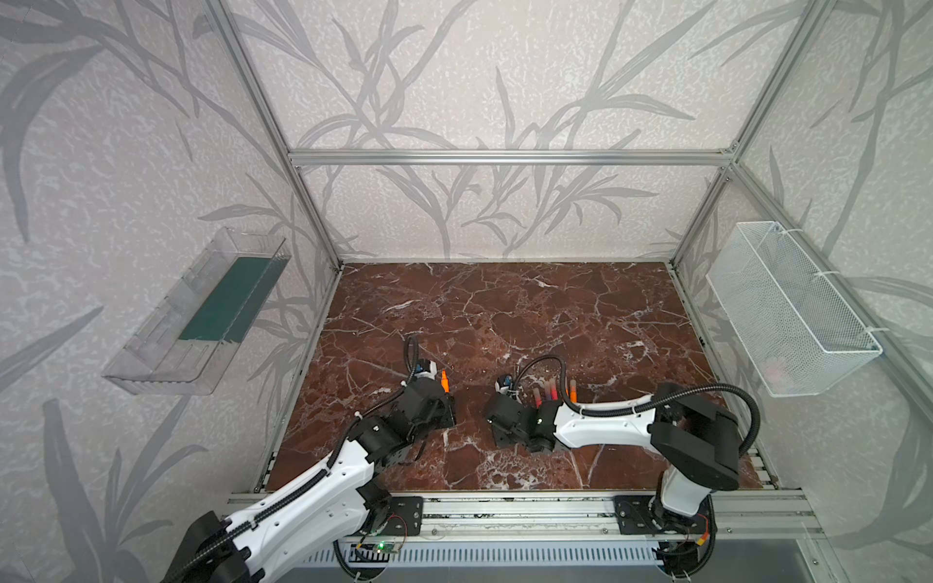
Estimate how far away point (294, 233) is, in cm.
104.4
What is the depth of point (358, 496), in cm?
63.9
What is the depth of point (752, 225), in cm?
81.2
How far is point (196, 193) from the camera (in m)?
0.696
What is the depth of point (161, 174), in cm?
61.8
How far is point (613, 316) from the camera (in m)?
1.095
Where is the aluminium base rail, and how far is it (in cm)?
(586, 516), 76.6 cm
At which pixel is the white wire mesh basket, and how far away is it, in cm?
(792, 343), 78.5 cm
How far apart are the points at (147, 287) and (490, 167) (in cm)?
78.9
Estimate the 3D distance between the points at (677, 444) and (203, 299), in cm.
86.0
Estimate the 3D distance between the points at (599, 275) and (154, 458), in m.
1.164
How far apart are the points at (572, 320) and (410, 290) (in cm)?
52.1
